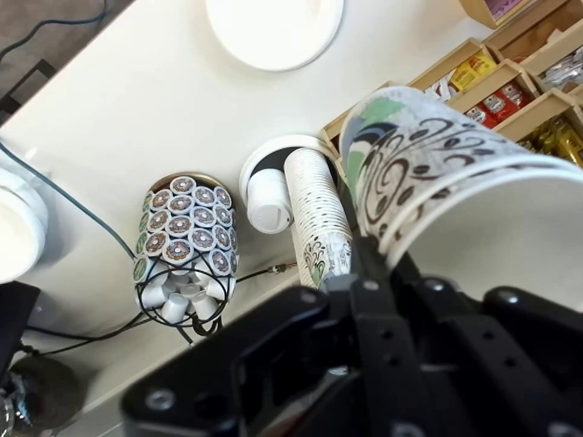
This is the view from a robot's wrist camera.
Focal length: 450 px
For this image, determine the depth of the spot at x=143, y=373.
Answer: 117.1 cm.
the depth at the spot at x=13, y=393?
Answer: 113.2 cm.
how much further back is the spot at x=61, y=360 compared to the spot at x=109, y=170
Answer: 32.2 cm.
